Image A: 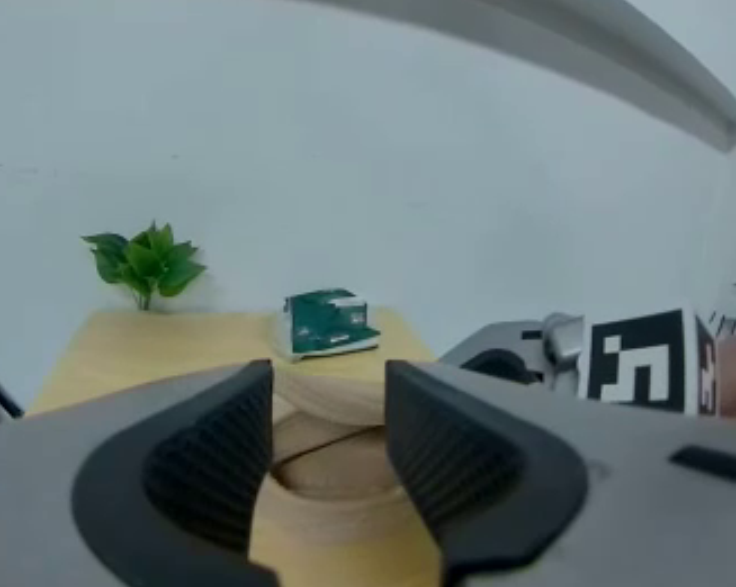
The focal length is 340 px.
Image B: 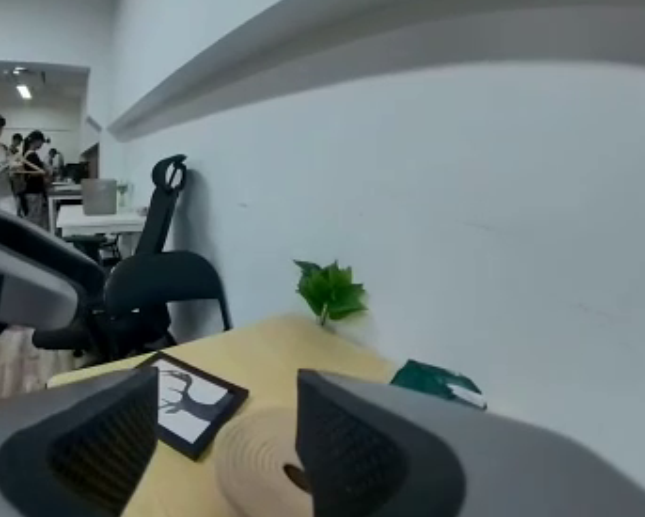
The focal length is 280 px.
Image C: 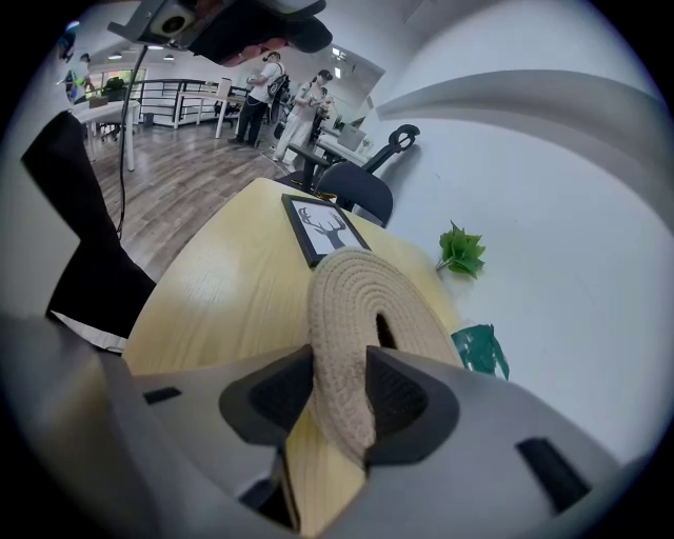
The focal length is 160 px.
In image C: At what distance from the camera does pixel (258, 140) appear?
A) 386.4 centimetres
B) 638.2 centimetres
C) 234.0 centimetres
C
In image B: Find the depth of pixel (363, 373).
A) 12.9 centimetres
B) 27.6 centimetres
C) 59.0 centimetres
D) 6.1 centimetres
C
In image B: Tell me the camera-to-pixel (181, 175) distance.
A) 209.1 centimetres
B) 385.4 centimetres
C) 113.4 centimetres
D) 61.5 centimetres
C
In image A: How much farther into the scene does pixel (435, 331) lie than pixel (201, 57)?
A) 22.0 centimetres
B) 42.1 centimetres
B
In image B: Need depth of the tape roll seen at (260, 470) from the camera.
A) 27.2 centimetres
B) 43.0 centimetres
A
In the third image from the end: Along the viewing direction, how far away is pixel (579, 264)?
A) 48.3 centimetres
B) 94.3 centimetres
B
